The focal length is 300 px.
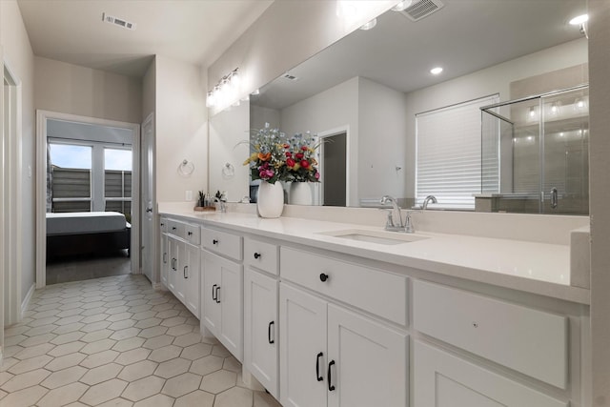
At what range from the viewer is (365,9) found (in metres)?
1.61

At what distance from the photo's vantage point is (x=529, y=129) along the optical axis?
1075mm

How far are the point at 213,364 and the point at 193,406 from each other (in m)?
0.38

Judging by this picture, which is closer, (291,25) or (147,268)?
(291,25)

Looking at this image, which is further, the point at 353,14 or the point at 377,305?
the point at 353,14

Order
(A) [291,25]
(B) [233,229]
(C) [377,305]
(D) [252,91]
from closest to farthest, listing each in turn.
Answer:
(C) [377,305] < (B) [233,229] < (A) [291,25] < (D) [252,91]

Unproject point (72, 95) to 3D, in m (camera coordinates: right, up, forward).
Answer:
(-2.74, 1.27, 3.59)

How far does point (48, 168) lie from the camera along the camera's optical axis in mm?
6977

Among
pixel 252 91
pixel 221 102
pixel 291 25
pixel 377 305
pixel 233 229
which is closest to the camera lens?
pixel 377 305

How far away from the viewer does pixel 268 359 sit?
54.6 inches

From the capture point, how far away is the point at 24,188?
281 centimetres

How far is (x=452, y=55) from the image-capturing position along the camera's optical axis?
1292 mm

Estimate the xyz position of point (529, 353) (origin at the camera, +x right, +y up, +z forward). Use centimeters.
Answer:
(44, -29, 60)

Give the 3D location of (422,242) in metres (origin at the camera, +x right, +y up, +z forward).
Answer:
(0.42, -0.14, 1.08)

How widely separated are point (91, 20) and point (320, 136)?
2.45m

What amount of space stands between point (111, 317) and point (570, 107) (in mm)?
3184

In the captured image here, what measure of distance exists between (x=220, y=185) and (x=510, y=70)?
9.12 feet

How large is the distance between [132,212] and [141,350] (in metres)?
2.39

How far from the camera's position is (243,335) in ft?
5.20

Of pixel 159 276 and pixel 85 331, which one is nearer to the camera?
pixel 85 331

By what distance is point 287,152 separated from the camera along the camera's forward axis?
214cm

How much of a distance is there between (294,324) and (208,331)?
1218mm

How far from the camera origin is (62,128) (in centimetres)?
652
